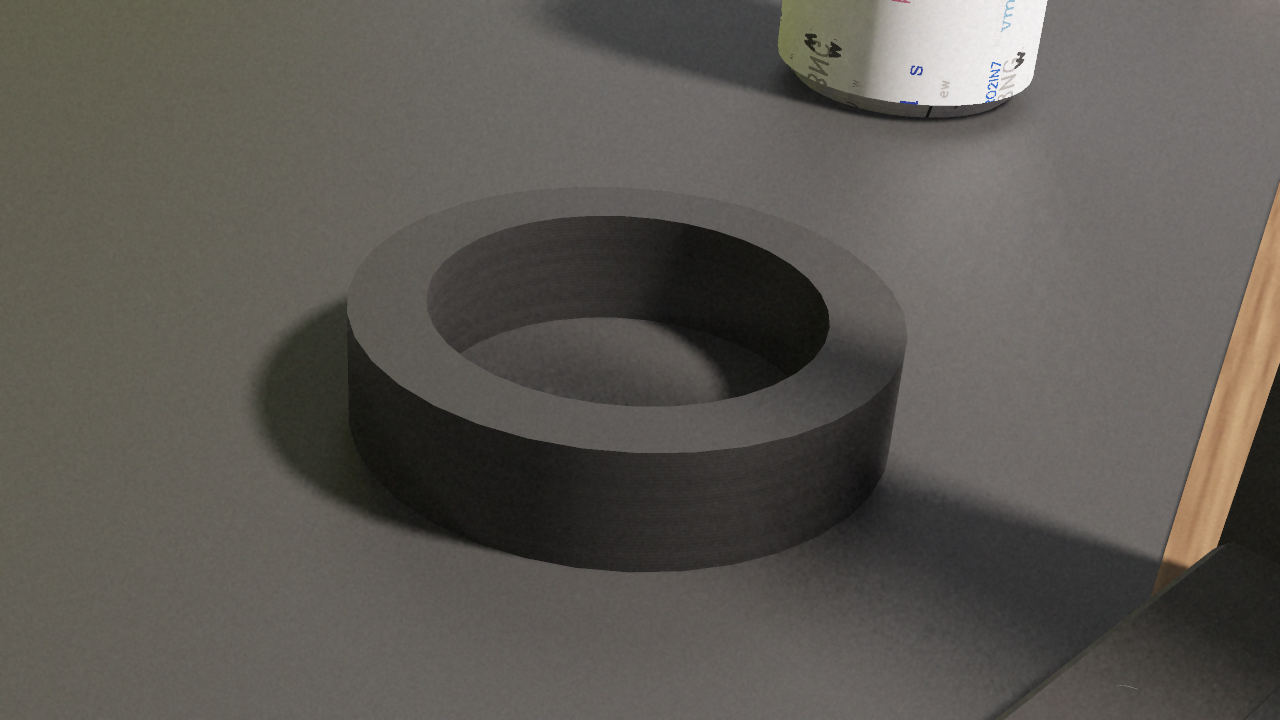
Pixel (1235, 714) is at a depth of 0.253 m.
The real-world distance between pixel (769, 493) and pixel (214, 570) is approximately 0.093 m.
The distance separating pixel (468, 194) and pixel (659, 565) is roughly 0.155 m.
